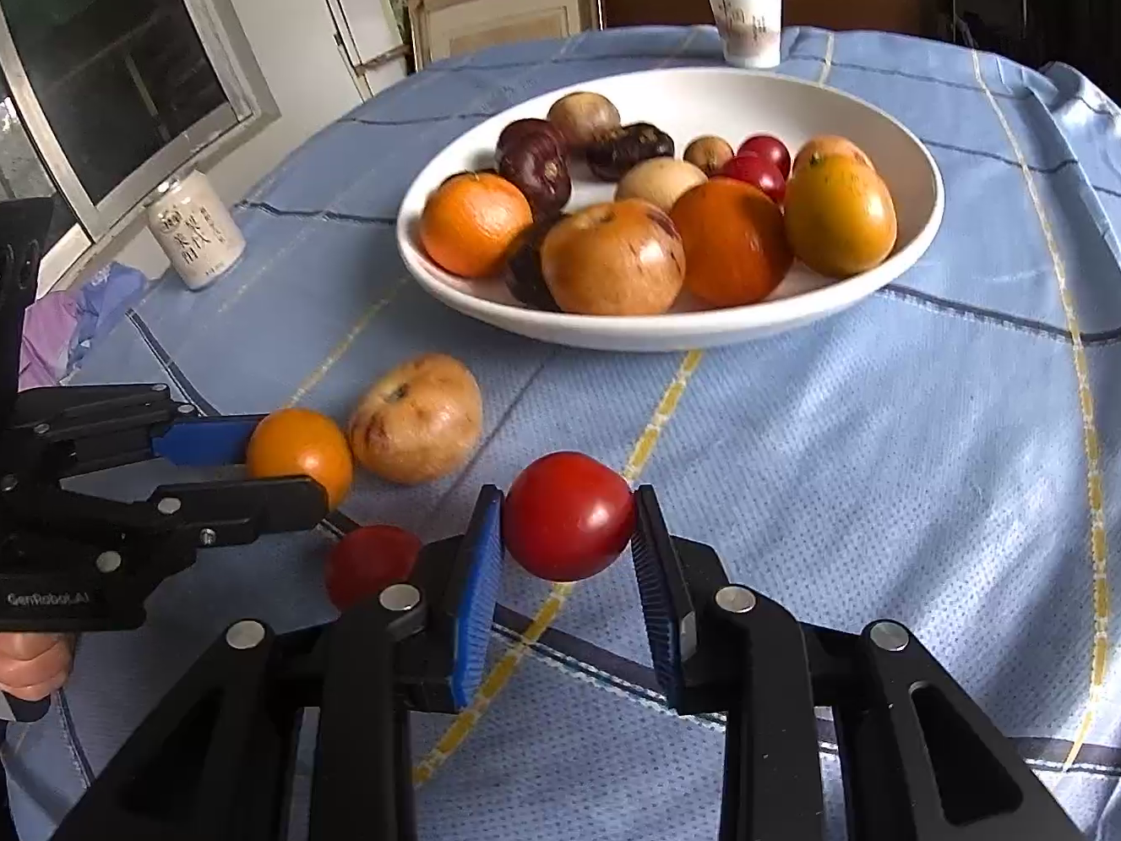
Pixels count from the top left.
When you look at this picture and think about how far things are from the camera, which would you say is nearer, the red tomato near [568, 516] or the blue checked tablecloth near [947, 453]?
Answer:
red tomato
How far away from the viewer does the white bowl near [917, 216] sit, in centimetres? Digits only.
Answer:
16.3
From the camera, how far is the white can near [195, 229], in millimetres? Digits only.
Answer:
313
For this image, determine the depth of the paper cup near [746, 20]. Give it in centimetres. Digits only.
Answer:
35.7
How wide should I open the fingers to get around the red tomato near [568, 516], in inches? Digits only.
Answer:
1.1
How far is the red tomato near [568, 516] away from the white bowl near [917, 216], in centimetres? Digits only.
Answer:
17.2
